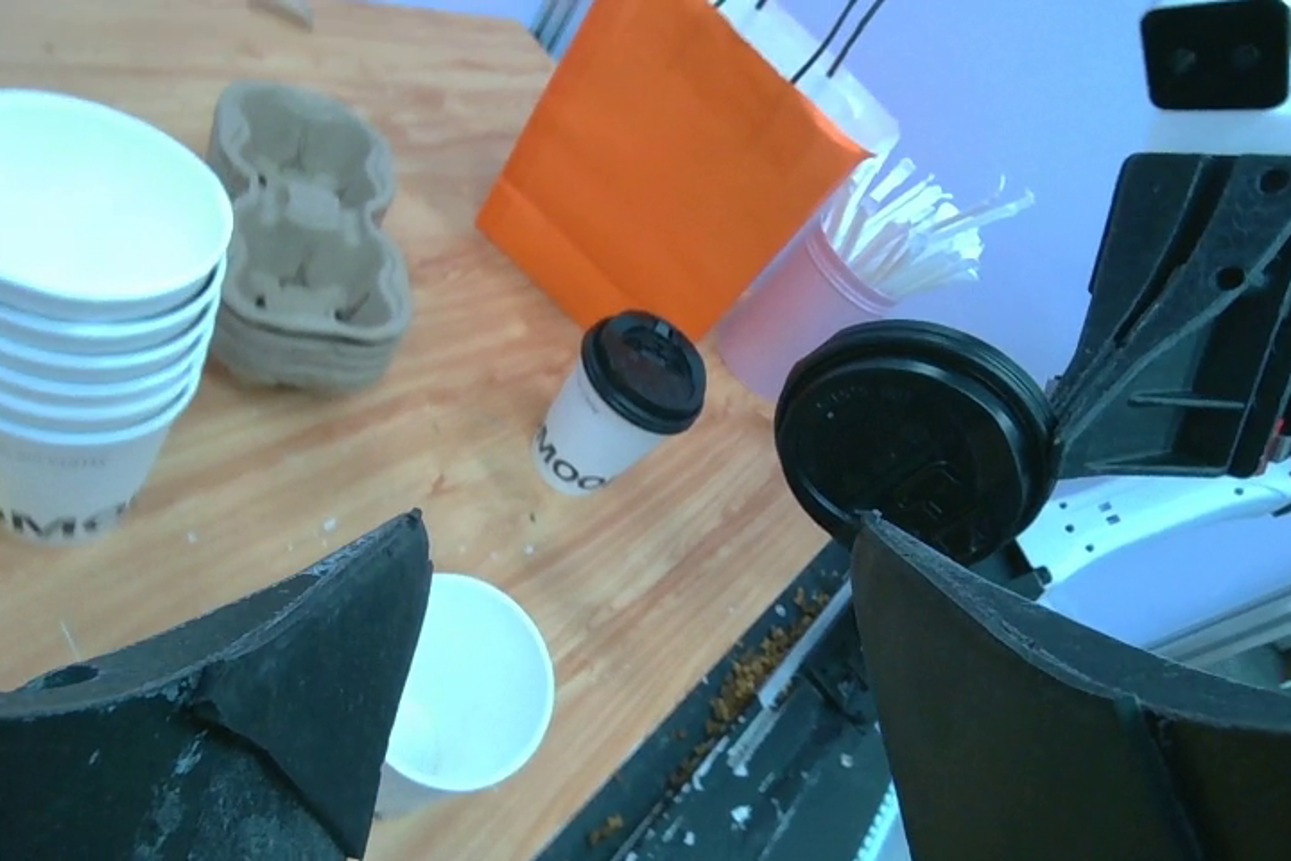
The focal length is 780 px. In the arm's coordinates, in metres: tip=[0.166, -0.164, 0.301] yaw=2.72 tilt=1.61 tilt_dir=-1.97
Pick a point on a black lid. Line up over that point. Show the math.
Black lid: at (646, 368)
Where the gripper would land: (284, 858)
Offset right in the picture ~ 0.112 m
Offset up in the picture ~ 0.269 m
Picture right, in the arm's axes = (cos(yaw), sin(yaw)) = (cos(2.72), sin(2.72)) = (-0.912, 0.409)
Picture up, in the arm's axes = (-sin(yaw), cos(yaw)) = (-0.409, -0.912)
Move = offset right * picture right + offset up * picture up = 0.112 * (-0.912, 0.409) + 0.269 * (-0.409, -0.912) = (-0.212, -0.200) m
New position = tip + move = (0.166, -0.164) + (-0.212, -0.200) = (-0.046, -0.364) m
Distance to move = sqrt((-0.212)**2 + (-0.200)**2) = 0.291 m
Lined up already (within 0.02 m)? 0.291 >= 0.02, so no
